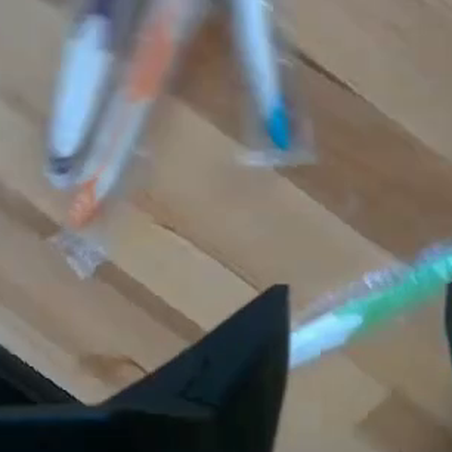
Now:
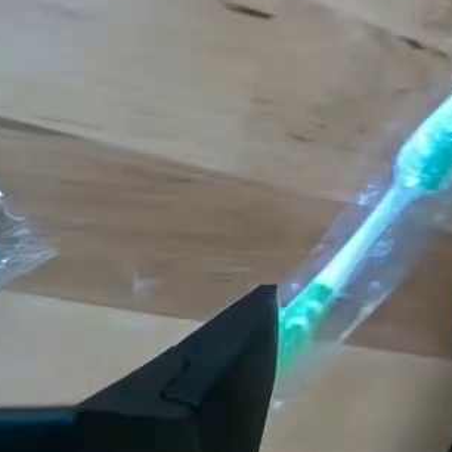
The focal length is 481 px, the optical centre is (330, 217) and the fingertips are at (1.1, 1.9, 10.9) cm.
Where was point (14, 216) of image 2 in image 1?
[307, 130]
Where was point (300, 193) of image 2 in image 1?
out of view
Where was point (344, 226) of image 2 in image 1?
out of view
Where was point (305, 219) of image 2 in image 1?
out of view
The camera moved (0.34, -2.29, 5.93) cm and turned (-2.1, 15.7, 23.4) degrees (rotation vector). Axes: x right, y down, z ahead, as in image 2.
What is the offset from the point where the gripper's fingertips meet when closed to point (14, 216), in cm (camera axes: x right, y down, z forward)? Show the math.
Match in image 1: (307, 130)
Lens distortion: small
Without the rotation = (307, 130) rotated by (2.1, -15.7, -23.4) degrees = (133, 151)
Shift in x = 133 - 14 = 119 px
Pixels from centre = 133 - 330 = -197 px
Depth = (focal length * move right - pixels from centre * move ahead) / shift = (481 * 0.34 - (-197) * 5.93) / 119 = (163.54 - (-1168.21)) / 119 = 1331.75 / 119 = 11.2 cm
Right of the camera = (x - centre x) * depth / focal length = (14 - 330) * 11.2 / 481 = -7.4 cm
Down from the camera = (y - centre y) * depth / focal length = (216 - 217) * 11.2 / 481 = 0.0 cm
Offset = (right, down, depth) - fingertips = (-7.4, 0.0, 11.2) - (1.1, 1.9, 10.9) = (-8.5, -1.9, 0.3) cm
Between the fingers? no
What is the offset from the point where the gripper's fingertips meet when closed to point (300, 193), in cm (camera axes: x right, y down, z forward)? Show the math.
Match in image 1: out of view, so can't triangulate
Depth ≈ 12.1 cm
Right of the camera = (x - centre x) * depth / focal length = (300 - 330) * 12.1 / 481 = -0.8 cm
Down from the camera = (y - centre y) * depth / focal length = (193 - 217) * 12.1 / 481 = -0.6 cm
Offset = (right, down, depth) - fingertips = (-0.8, -0.6, 12.1) - (1.1, 1.9, 10.9) = (-1.9, -2.5, 1.2) cm
Between the fingers? no
